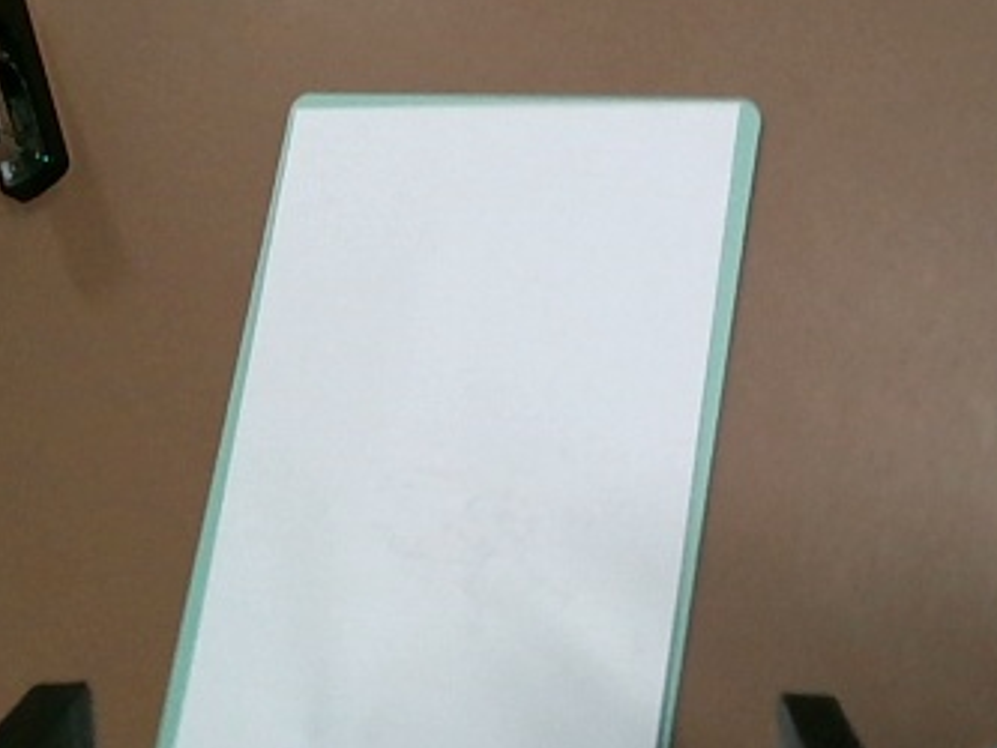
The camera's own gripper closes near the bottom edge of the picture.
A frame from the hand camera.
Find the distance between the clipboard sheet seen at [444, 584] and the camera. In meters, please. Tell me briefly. Estimated at 0.454 meters.
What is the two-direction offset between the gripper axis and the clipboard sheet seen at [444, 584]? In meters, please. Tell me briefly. The gripper should go 0.017 meters left and 0.086 meters down.
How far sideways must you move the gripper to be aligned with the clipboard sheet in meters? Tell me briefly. That's 0.017 meters left.
